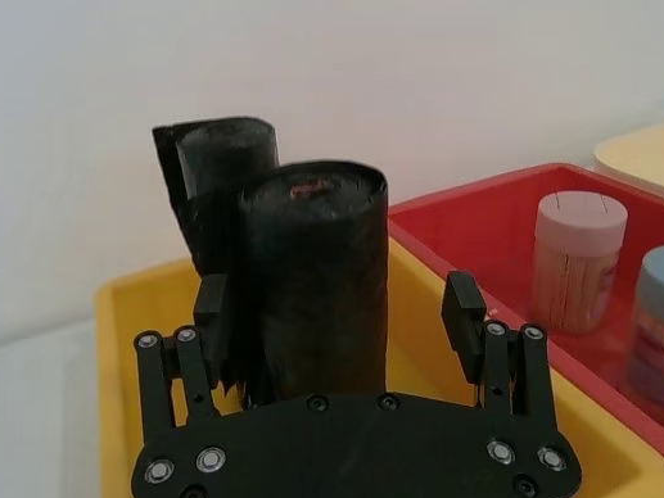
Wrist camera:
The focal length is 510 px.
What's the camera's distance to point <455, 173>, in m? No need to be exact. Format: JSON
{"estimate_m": 0.52}
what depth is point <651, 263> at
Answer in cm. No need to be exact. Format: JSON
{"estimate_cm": 28}
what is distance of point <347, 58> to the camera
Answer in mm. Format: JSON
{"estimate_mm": 423}
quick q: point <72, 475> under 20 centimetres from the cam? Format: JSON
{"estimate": false}
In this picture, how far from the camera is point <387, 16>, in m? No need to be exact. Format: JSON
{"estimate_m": 0.42}
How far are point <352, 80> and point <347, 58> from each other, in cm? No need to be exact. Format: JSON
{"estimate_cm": 2}
